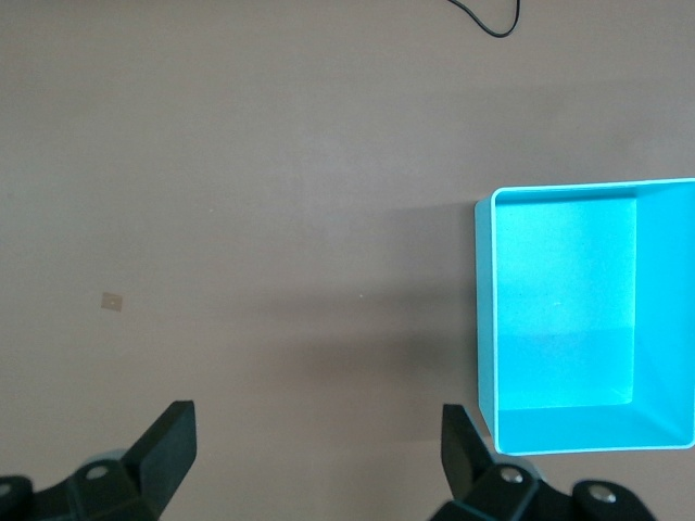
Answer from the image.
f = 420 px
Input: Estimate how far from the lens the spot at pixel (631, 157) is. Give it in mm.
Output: Depth: 566 millimetres.
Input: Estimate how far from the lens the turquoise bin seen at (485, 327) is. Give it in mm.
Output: Depth: 541 millimetres.
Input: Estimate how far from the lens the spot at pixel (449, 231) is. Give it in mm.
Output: Depth: 578 millimetres.
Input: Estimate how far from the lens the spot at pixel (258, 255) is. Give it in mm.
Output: Depth: 584 millimetres.
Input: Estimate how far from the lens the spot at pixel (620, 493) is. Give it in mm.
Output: Depth: 95 millimetres.
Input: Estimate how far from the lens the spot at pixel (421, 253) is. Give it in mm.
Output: Depth: 581 millimetres.
